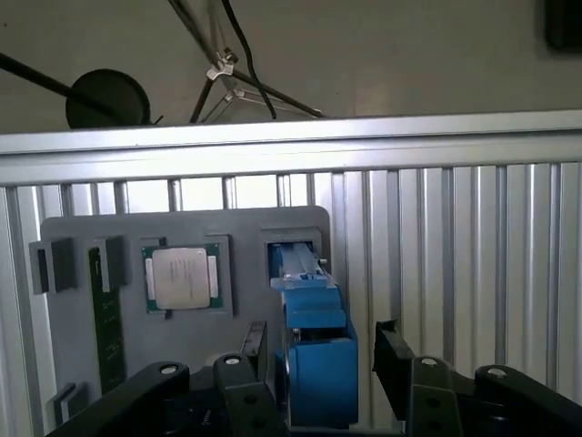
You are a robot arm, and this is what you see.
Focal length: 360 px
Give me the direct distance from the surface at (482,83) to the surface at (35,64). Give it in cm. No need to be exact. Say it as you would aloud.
One hundred thirty-two centimetres.
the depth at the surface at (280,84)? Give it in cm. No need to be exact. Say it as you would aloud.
One hundred four centimetres.
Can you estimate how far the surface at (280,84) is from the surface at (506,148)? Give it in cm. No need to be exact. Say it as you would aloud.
Eighty-seven centimetres.
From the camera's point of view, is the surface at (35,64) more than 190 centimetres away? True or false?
False.
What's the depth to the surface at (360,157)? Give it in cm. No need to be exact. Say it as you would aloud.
Twenty-six centimetres.
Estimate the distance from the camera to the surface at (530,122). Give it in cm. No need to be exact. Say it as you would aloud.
Twenty-six centimetres.
